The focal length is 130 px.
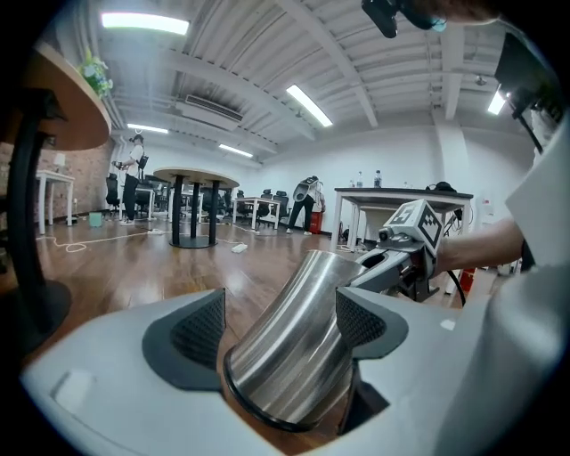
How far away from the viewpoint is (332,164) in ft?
10.621

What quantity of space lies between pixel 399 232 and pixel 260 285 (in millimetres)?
755

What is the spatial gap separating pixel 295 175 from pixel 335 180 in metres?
1.407

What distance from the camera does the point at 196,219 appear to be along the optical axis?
5.267 feet

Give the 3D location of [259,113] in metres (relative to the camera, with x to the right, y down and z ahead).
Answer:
(-0.630, -2.910, 2.918)

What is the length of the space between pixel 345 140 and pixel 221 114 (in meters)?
3.077

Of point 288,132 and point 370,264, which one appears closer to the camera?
point 370,264

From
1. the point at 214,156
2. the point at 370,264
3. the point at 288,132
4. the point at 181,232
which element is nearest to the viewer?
the point at 370,264

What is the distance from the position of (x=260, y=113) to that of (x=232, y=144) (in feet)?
6.482

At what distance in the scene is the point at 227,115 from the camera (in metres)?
2.517

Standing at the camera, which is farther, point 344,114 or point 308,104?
point 344,114

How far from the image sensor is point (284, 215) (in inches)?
164.66

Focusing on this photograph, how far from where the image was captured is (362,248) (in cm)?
202.6

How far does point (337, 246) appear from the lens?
2.172m

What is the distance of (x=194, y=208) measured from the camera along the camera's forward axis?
61.29 inches

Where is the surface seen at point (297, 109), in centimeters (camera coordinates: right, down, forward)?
(34.4, -278.6, 265.7)

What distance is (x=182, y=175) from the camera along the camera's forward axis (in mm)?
1129

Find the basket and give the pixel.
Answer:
(303,348)
